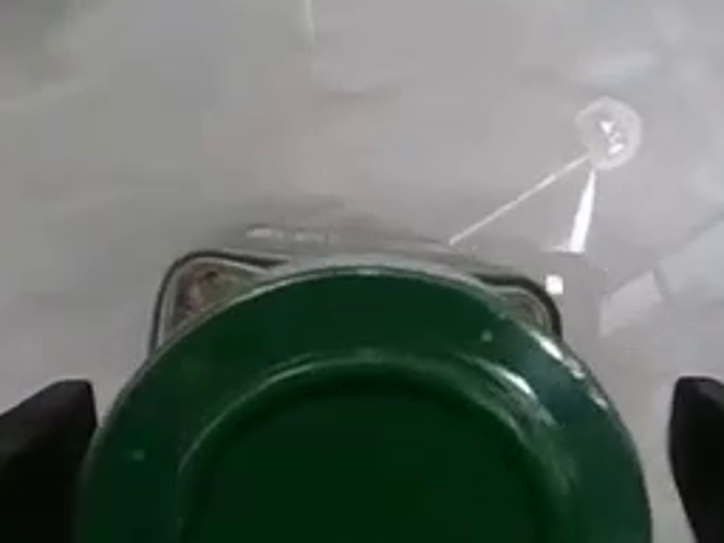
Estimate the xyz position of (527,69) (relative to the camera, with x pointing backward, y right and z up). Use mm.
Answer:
(-177, 31, 39)

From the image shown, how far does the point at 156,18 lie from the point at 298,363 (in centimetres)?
12.0

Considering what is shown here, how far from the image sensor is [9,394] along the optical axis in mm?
175

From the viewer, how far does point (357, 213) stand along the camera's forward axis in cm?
17.7

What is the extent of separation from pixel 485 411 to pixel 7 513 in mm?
42

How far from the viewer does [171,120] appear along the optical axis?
0.17 metres

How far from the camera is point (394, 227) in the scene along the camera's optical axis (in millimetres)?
177

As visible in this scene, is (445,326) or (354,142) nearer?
(445,326)

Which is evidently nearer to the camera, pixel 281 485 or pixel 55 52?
pixel 281 485

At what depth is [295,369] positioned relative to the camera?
0.07m

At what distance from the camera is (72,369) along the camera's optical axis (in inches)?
6.92

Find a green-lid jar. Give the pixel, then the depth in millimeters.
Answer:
[360, 513], 71 millimeters

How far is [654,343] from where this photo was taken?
18.2 centimetres

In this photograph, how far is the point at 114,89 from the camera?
0.564 ft

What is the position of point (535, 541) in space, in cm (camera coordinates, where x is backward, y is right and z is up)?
(-7.2, 1.3, -2.1)

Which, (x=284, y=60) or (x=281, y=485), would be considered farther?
(x=284, y=60)

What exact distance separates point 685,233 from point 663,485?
0.05 m
